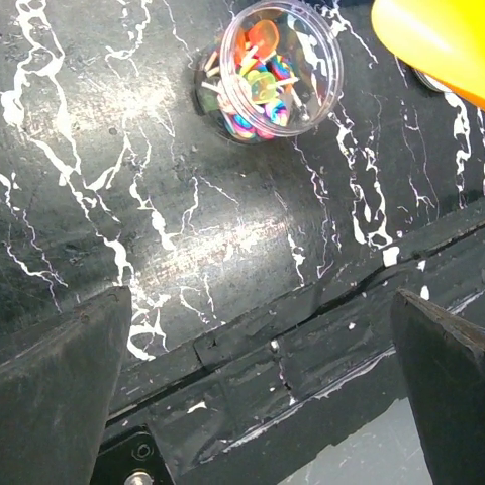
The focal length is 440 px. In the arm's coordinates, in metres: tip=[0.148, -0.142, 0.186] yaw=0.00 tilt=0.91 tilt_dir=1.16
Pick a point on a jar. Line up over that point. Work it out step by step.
Jar: at (269, 71)
Spot straight below the gripper: (147, 256)
Error right in the image ≈ 0.077 m
Error up in the image ≈ 0.127 m
Image right, in the arm's axes = (cos(yaw), sin(yaw)) = (cos(0.00), sin(0.00)) = (1.000, 0.000)
Image up, in the arm's axes = (-sin(yaw), cos(yaw)) = (0.000, 1.000)
Move = error right × image right + error up × image up = 0.077 × (1.000, 0.000) + 0.127 × (0.000, 1.000) = (0.077, 0.127) m
Goal = tip + move = (0.148, -0.142) + (0.077, 0.127) = (0.225, -0.015) m
Length of the move = √(0.077² + 0.127²) = 0.149 m
Lined up to begin with (within 0.02 m)? 0.149 ≥ 0.02, so no
